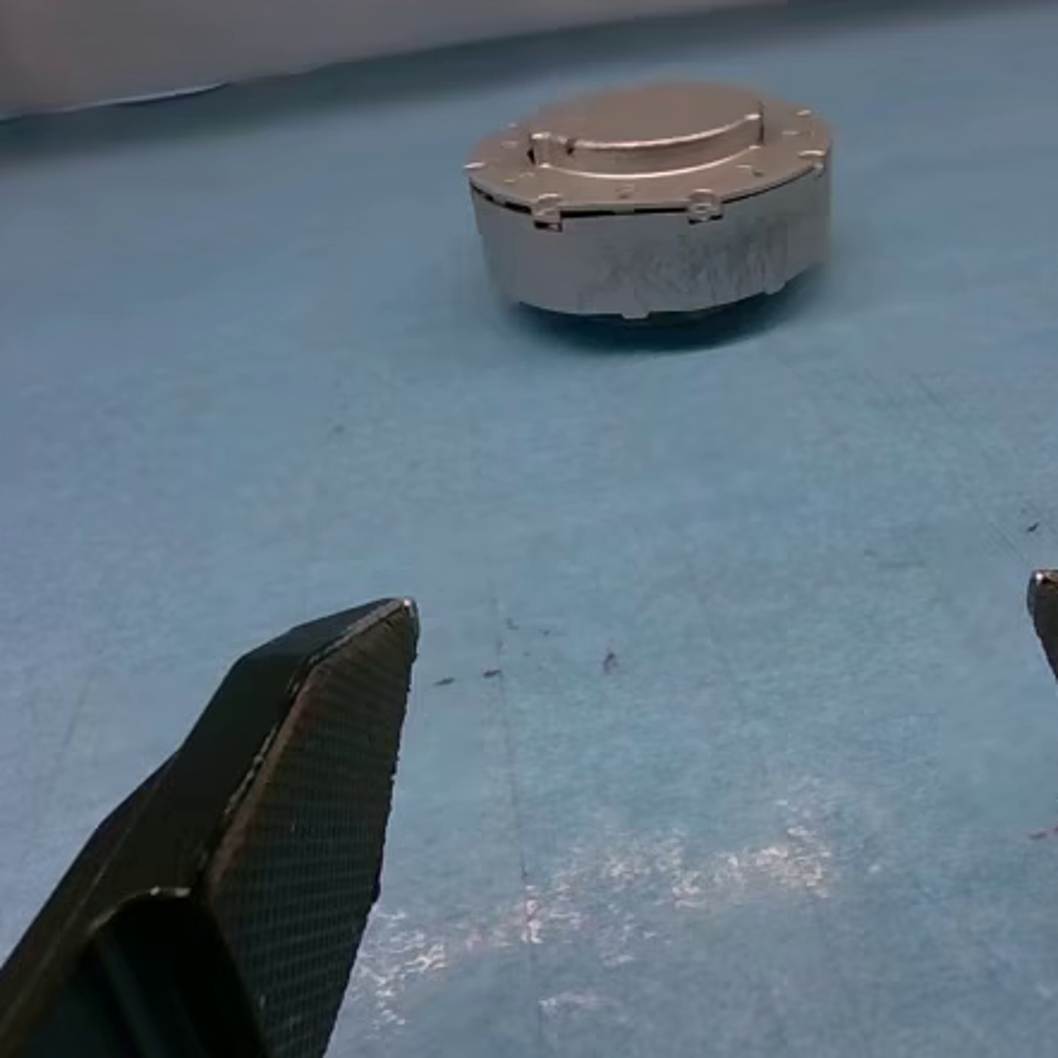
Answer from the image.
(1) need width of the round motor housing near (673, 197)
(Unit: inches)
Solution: 3.9 inches
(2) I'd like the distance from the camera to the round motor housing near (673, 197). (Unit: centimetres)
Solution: 24.3 centimetres
